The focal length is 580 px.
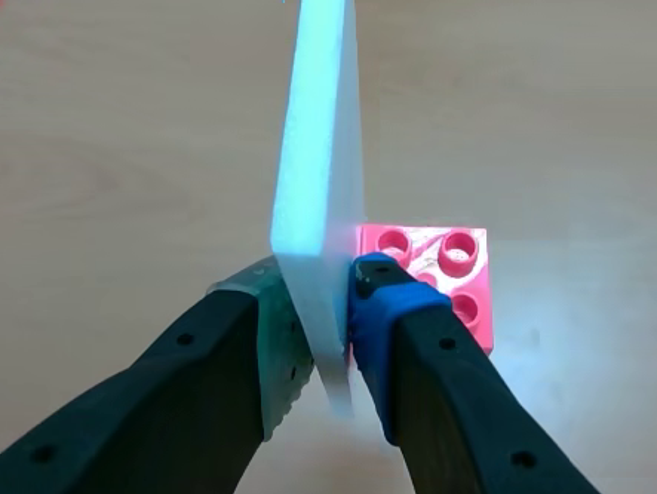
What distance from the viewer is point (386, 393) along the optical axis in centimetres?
10.2

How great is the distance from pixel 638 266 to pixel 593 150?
74 mm

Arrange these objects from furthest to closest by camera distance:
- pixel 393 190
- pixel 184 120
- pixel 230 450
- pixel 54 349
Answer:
pixel 184 120 > pixel 393 190 > pixel 54 349 > pixel 230 450

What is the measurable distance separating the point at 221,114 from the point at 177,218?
0.071 meters

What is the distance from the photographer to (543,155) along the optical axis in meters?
0.299

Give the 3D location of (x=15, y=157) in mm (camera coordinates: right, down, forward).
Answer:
(-155, -44, 305)

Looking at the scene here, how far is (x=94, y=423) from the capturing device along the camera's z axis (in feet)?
0.228

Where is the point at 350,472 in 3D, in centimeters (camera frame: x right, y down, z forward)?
(0.8, 8.4, 21.3)

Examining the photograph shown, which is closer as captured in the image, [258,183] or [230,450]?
[230,450]

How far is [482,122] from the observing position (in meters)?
0.314

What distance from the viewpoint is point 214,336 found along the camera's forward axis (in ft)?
0.298

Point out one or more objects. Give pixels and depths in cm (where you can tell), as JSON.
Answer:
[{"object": "pink brick", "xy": [461, 279]}, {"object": "white card", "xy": [319, 129], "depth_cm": 7.8}]

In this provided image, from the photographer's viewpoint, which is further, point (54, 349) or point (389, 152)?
point (389, 152)

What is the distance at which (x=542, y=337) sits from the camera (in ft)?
0.780

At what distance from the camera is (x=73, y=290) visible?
259 mm

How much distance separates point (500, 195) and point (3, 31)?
305mm

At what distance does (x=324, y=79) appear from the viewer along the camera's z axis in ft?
0.263

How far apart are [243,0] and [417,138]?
0.522 ft
